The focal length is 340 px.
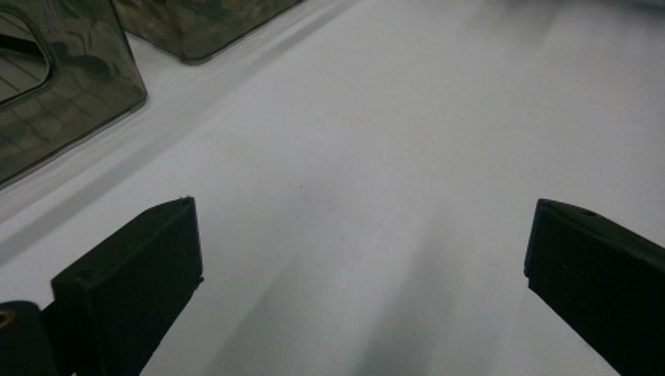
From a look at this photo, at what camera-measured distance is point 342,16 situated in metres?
0.251

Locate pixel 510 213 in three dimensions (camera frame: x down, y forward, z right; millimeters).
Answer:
(12, 160, 84)

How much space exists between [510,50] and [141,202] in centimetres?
26.0

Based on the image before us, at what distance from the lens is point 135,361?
0.063m

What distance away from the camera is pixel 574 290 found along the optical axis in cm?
7.1

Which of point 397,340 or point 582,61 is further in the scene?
point 582,61

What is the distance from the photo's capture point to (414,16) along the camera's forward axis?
10.35 inches

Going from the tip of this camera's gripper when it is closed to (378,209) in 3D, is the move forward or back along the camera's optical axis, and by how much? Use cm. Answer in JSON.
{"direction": "forward", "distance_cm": 4.0}

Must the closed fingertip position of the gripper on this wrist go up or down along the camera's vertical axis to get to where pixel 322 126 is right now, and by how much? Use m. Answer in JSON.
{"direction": "up", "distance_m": 0.040}

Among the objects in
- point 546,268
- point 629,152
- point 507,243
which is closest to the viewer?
point 546,268

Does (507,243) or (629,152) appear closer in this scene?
(507,243)

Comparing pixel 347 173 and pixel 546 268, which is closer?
pixel 546 268

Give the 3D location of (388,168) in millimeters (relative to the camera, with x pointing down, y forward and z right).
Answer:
(-10, 169, 27)

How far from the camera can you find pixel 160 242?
0.070m

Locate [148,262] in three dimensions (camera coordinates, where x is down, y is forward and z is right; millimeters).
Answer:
(15, 66, -36)

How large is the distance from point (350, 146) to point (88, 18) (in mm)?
122

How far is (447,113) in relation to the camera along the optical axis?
0.198 metres

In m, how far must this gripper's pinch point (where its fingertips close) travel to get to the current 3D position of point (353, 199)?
0.042

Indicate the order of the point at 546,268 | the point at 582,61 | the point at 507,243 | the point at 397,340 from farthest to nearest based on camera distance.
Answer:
the point at 582,61 → the point at 507,243 → the point at 397,340 → the point at 546,268

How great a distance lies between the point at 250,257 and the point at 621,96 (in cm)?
26.4

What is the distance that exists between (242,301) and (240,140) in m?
0.081

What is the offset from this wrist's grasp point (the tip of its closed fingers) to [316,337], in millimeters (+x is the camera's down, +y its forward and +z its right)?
(45, 6, -15)

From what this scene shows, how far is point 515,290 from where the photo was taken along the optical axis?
13.7 cm

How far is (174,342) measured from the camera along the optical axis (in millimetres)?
113

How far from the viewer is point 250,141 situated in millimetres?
169

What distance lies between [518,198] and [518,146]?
3.8 cm

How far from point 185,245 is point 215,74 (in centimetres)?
14.4
